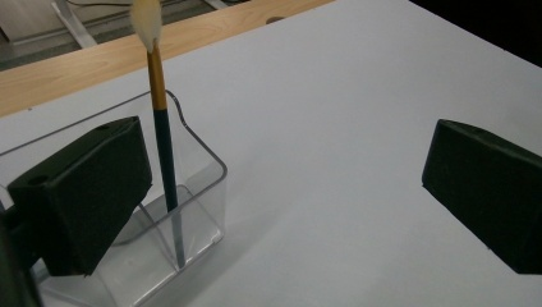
| farther of point (325, 193) and point (332, 96) | Point (332, 96). |
| nearer the camera, point (47, 35) or point (341, 293) | Point (341, 293). |
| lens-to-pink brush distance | No pink brush in this image. |
| which nearer point (304, 13) or the brush | The brush. |
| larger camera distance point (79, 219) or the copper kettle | Not in the image. |
